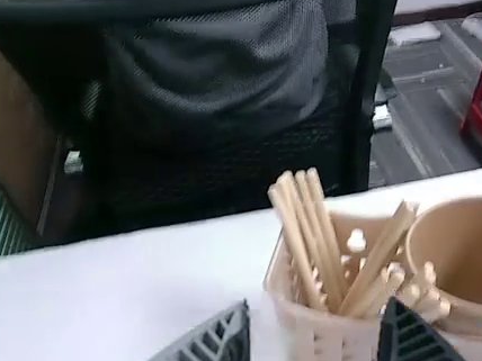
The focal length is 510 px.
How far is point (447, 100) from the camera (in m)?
1.946
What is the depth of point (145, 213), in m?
0.797
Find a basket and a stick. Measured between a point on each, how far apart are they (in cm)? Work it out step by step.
Basket: at (331, 349), depth ≈ 26.7 cm
Stick: at (396, 225), depth ≈ 26.7 cm
Gap across the image ≈ 7.3 cm
Depth gap = 26.7 - 26.7 = 0.0 cm
Straight-line distance = √(gap across the image² + depth gap²) = √(7.3² + 0.0²) = 7.3 cm
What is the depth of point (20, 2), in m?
0.546
